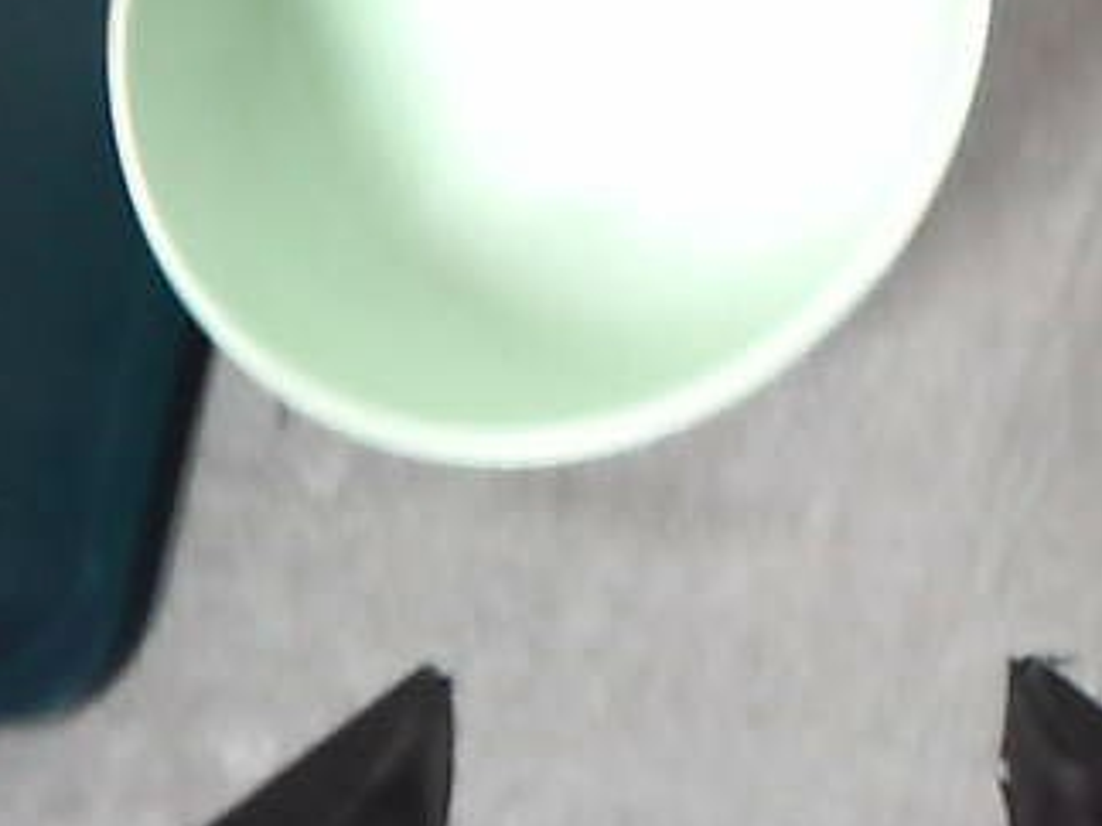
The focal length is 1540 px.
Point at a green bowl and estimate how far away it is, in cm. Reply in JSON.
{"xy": [547, 8], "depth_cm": 28.8}
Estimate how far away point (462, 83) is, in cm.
28.9
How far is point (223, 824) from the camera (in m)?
0.097
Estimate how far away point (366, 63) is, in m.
0.285
